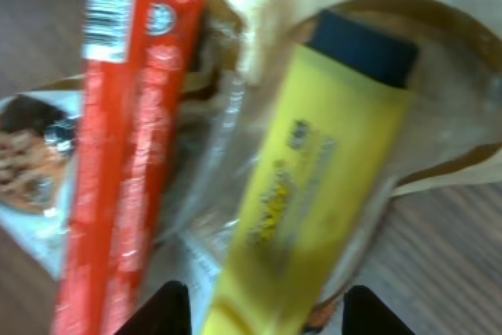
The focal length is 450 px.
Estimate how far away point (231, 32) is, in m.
0.101
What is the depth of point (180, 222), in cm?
11.5
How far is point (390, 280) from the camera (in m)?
0.139
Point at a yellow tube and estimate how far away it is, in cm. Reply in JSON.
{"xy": [338, 108], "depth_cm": 8.5}
